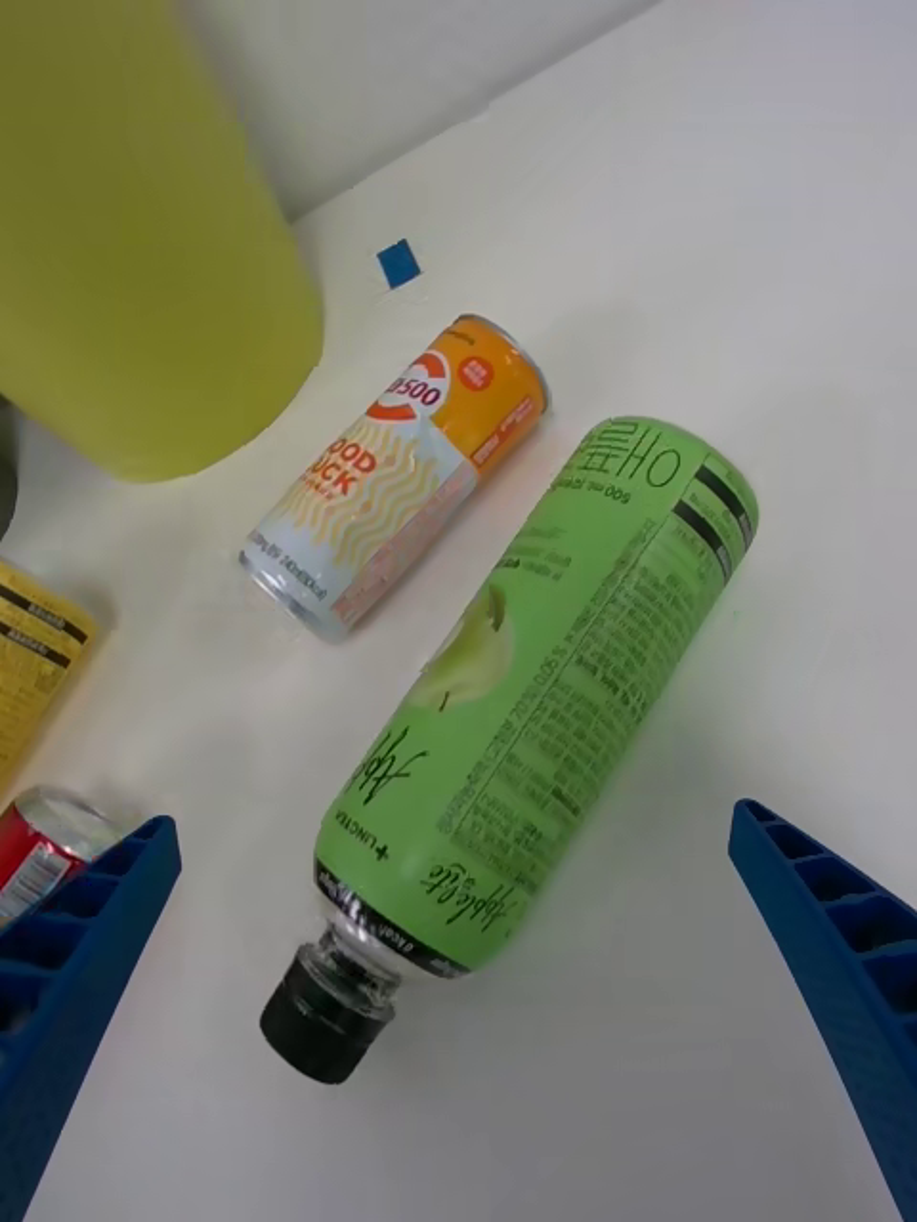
width of the orange-and-white can at (394, 480), in cm?
5.2 cm

2.7 cm: is the green-label bottle at (547, 688) wider than that?
Yes

Which is larger in absolute terms, the green-label bottle at (547, 688) or the orange-and-white can at (394, 480)?
The green-label bottle

please estimate depth for the red can at (41, 835)
Report lengths in cm.
24.9 cm

Which one's further back, the yellow-label bottle at (29, 659) or the green-label bottle at (547, 688)?
The yellow-label bottle

